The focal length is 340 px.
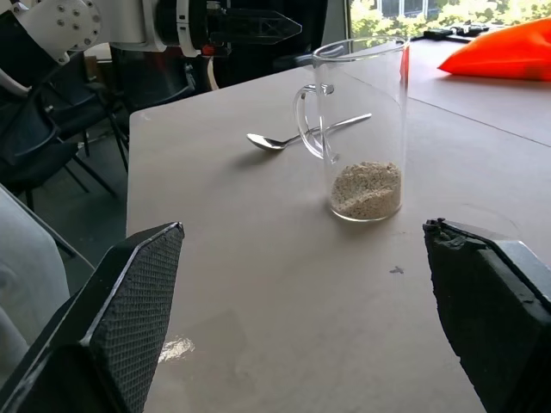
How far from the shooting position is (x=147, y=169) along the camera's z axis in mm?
435

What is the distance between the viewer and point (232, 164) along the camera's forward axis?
40.4 cm

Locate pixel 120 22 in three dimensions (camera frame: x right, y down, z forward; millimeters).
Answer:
(-136, -166, 307)

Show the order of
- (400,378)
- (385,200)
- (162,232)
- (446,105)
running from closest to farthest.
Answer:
(162,232) < (400,378) < (385,200) < (446,105)

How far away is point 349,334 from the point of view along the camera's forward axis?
0.200 m

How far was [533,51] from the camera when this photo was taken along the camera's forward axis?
1.375 feet

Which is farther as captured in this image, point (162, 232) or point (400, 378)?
point (400, 378)

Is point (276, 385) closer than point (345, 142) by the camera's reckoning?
Yes

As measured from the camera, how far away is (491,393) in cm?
6.9

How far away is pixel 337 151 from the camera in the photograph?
254 millimetres

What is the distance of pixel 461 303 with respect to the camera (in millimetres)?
79

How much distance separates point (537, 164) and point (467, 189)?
69 millimetres

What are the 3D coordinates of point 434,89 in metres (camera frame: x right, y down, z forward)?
(0.232, -0.167, 0.484)

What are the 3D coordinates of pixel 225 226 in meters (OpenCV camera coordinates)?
(-0.041, 0.017, 0.306)

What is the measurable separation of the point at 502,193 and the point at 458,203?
36mm

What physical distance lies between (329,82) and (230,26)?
0.471ft

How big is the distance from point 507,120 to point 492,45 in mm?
165

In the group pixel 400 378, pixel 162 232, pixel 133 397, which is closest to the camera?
pixel 133 397

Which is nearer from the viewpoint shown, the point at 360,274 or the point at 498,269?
the point at 498,269

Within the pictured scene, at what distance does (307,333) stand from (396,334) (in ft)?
0.166

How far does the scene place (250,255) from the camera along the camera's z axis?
272 millimetres

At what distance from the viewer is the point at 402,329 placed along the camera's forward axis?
195 mm
